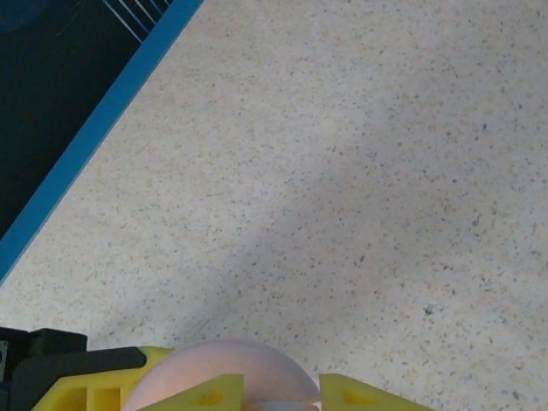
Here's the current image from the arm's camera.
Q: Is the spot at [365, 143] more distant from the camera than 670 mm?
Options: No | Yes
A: No
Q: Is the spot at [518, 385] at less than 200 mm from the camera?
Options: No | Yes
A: No
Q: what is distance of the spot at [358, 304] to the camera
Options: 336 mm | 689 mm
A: 336 mm
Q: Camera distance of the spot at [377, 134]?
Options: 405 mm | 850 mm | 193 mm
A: 405 mm
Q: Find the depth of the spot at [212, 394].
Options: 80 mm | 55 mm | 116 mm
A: 80 mm
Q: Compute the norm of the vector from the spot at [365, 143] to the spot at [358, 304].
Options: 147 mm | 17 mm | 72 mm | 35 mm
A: 147 mm
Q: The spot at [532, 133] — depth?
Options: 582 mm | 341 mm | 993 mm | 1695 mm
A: 341 mm
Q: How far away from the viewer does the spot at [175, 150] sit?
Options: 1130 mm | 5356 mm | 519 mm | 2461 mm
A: 519 mm
